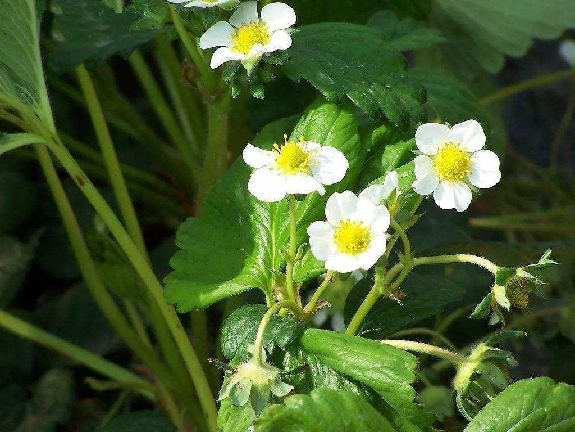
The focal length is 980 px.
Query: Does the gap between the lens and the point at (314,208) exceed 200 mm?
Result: yes
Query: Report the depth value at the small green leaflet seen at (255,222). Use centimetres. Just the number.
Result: 28
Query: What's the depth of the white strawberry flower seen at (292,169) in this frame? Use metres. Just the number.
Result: 0.25
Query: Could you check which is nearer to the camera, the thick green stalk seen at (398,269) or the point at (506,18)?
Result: thick green stalk seen at (398,269)
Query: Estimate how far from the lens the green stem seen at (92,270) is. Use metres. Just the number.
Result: 0.32
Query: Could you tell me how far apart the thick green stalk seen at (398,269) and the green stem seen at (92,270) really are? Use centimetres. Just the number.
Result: 12
